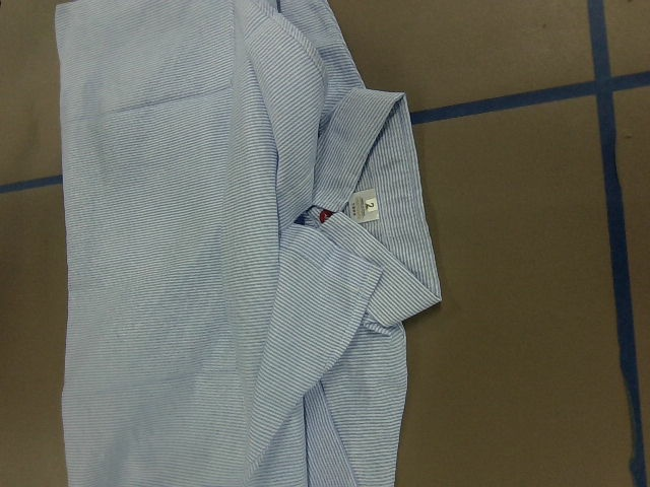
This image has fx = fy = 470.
**Question:** What depth would a depth sensor at the camera report for the spot at (x=363, y=64)? Roughly is fine.
**Answer:** about 0.39 m

**Question:** depth of the spot at (x=408, y=167)
Roughly is fine.
**Answer:** about 0.37 m

**Question:** farther from camera: the spot at (x=526, y=292) than the spot at (x=36, y=47)? (yes/no)
**Answer:** no

**Question:** The spot at (x=442, y=360) is less than 0.3 m from camera, true? (yes/no)
**Answer:** no

**Question:** What's the depth to the spot at (x=462, y=191)? Roughly is fine.
**Answer:** about 0.35 m

**Question:** How distant is the spot at (x=408, y=167) from the spot at (x=462, y=191)? Roughly is fine.
**Answer:** about 0.05 m

**Question:** How much distance separates the camera from the spot at (x=15, y=172)? Roughly is fine.
**Answer:** about 0.54 m

**Question:** What is the Euclidean distance between the spot at (x=15, y=172) and the spot at (x=363, y=64)? Roughly is fine.
**Answer:** about 0.42 m

